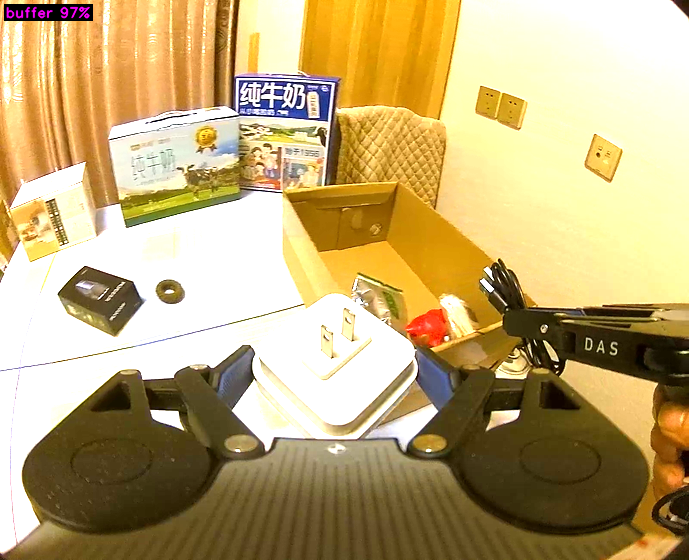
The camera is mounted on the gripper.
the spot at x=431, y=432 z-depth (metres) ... 0.06
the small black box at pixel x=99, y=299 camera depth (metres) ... 0.37
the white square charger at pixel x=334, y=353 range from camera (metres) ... 0.13
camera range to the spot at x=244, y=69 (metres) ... 1.06
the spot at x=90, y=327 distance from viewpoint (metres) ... 0.38
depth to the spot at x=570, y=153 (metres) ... 0.59
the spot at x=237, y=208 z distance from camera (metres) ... 0.67
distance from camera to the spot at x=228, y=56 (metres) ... 1.16
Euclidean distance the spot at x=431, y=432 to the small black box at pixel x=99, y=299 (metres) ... 0.47
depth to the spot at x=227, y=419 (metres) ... 0.07
